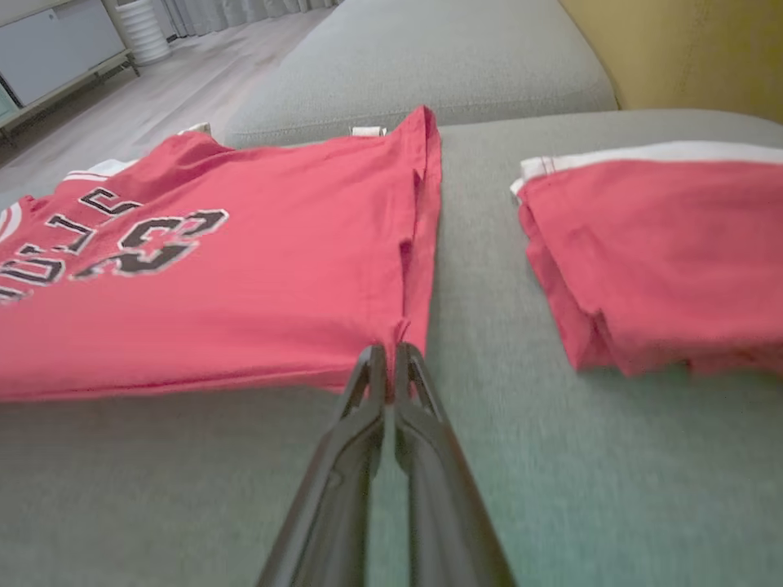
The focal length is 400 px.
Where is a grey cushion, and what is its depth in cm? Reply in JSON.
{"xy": [492, 59], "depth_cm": 51.7}
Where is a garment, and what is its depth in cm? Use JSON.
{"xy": [716, 251], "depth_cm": 15.3}
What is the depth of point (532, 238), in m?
0.224
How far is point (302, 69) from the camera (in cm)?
62.4
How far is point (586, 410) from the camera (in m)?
0.161
